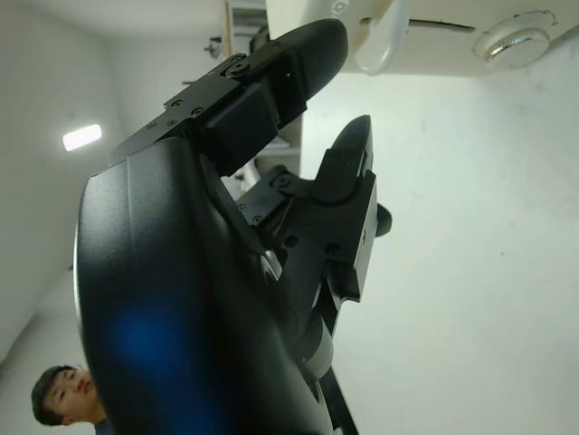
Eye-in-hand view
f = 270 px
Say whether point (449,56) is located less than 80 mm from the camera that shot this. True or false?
false
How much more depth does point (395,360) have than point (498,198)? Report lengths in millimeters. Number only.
173
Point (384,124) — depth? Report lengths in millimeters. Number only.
346
